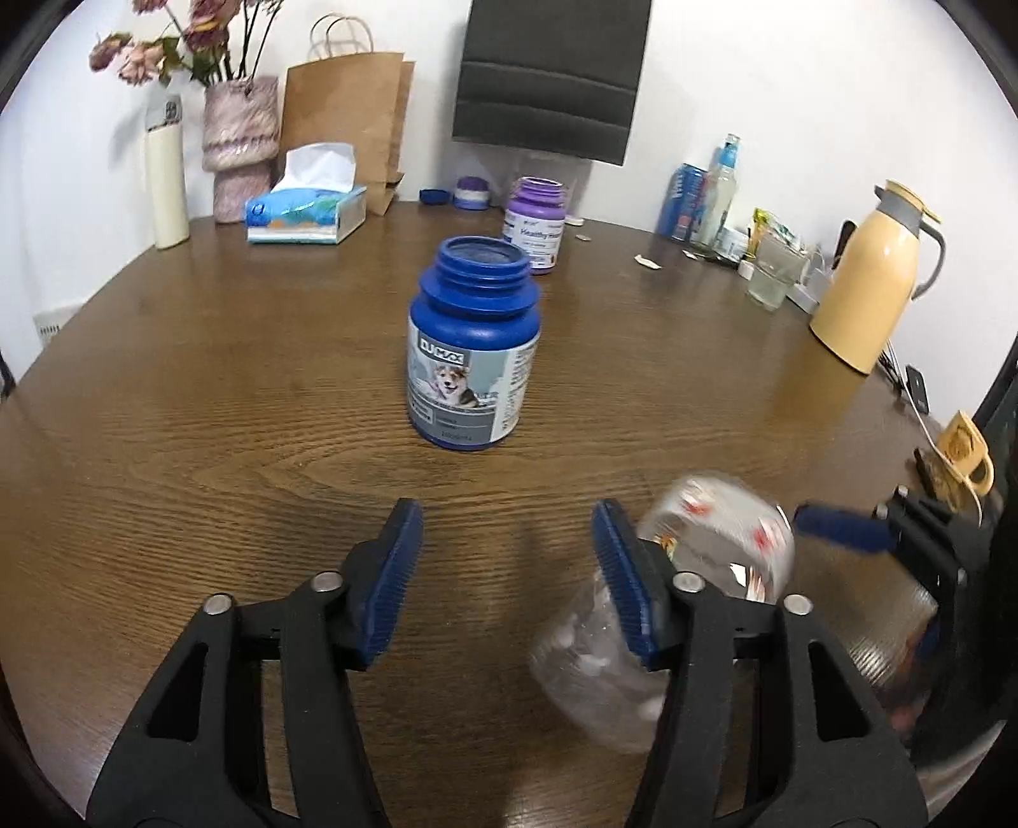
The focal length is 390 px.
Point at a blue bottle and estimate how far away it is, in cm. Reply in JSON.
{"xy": [475, 323], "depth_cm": 16.3}
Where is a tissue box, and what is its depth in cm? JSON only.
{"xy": [305, 216], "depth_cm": 37.2}
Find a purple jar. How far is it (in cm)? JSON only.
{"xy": [535, 211], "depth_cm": 35.5}
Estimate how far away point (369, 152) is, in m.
0.457
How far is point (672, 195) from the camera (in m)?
0.640
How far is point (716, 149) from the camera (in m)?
0.583
